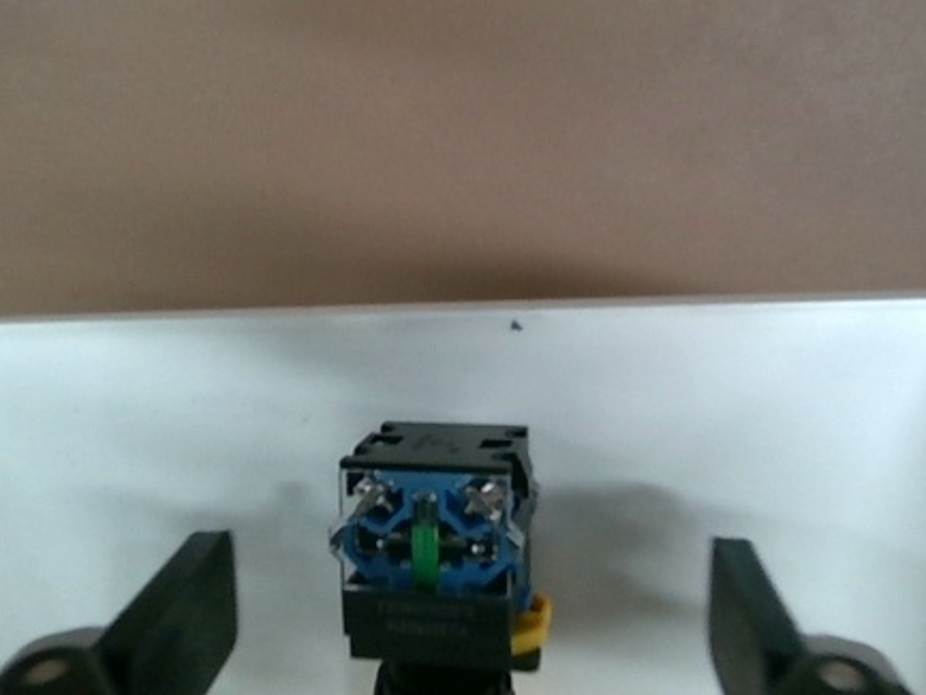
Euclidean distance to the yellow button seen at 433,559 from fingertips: 1.3cm
